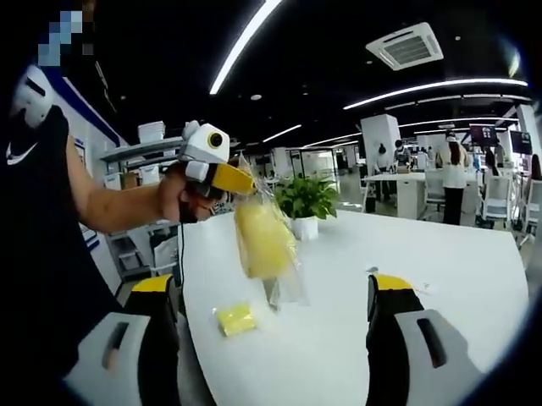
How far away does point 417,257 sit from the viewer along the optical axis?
0.486 meters

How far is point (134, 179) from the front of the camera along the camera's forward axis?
1.774 m

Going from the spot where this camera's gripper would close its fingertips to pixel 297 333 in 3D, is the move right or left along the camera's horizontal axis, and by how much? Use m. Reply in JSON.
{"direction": "right", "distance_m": 0.050}

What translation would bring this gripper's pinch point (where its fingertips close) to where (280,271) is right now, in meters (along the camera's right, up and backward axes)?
(-0.003, -0.014, -0.034)

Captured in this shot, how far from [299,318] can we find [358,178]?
20.560 feet

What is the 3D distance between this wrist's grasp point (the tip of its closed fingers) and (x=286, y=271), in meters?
0.037

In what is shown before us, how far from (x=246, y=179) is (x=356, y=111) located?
578.4 centimetres

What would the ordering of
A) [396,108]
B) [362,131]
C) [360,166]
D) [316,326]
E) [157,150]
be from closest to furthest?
[316,326], [157,150], [396,108], [362,131], [360,166]

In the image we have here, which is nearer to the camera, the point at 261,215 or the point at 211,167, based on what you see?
the point at 261,215

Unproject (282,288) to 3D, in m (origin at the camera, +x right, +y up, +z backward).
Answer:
(0.010, -0.094, -0.170)

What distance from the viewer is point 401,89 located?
8.102ft

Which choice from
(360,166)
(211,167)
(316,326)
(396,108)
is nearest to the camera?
(211,167)

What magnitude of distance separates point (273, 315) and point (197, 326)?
223 millimetres

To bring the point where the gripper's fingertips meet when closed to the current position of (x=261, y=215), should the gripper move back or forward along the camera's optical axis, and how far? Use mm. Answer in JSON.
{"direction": "forward", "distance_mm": 36}

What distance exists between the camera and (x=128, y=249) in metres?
1.853

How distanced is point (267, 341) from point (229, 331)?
97 millimetres

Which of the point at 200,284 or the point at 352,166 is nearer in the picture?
the point at 200,284

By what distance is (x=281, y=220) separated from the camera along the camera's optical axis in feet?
0.529

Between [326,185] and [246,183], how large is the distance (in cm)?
75.3

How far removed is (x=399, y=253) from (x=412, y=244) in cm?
10.9

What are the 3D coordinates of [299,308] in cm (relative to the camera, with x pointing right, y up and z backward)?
(7.6, -30.7, -43.3)

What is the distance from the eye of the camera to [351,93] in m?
3.251

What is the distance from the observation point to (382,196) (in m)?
3.828

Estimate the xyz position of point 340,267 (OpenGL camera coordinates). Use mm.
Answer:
(251, -251, -589)

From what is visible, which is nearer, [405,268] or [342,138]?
[405,268]

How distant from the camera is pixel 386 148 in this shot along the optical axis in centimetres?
465.4

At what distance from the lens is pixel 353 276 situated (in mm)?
520
